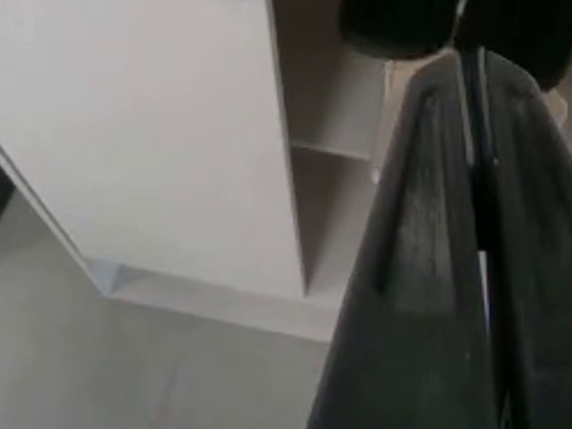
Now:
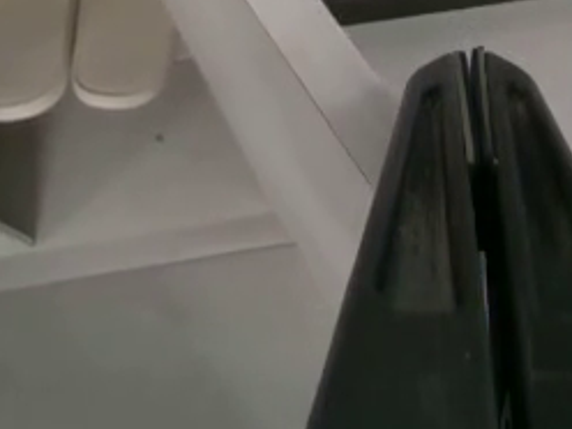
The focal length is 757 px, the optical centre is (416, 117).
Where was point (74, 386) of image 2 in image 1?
out of view
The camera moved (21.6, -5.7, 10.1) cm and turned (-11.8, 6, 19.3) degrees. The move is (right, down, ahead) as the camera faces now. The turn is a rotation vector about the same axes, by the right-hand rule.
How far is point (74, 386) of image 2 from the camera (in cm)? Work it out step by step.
In image 1: out of view, so can't triangulate
Estimated depth: about 83.6 cm
